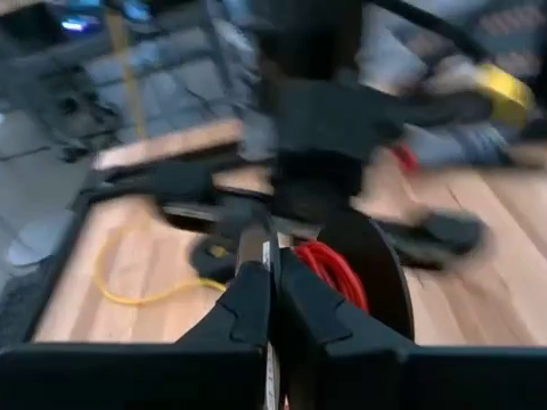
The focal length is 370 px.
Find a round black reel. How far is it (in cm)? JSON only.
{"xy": [378, 256], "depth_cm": 12.5}
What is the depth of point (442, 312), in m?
0.346
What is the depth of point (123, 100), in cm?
287.5
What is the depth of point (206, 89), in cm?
229.7
